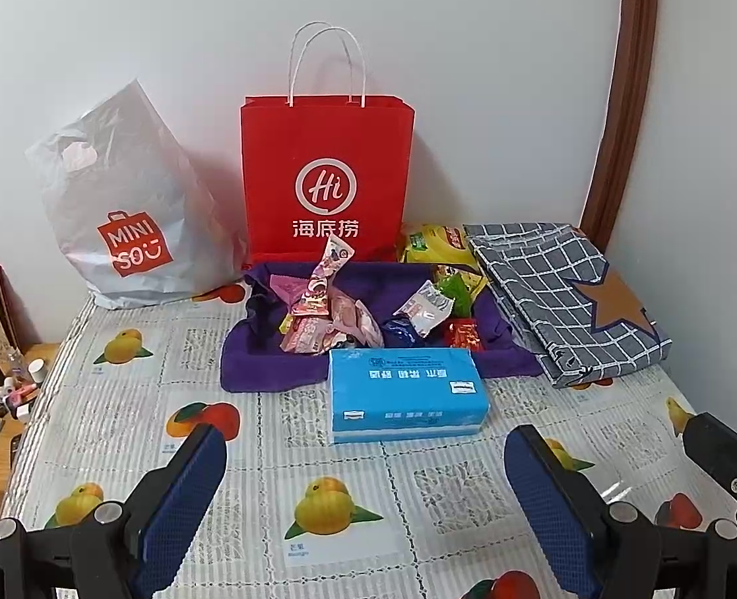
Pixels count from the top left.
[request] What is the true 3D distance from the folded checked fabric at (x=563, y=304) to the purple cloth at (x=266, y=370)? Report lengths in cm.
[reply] Around 45.4 cm.
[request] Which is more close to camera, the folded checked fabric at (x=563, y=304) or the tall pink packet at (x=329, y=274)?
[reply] The tall pink packet, I think.
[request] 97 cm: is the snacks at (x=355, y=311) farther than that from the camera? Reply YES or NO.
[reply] NO.
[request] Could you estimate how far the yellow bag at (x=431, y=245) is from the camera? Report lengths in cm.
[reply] Approximately 66.0 cm.
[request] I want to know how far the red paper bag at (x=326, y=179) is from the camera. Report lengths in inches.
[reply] Looks like 21.2 in.
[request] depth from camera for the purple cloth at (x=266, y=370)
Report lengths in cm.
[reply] About 43.0 cm from the camera.
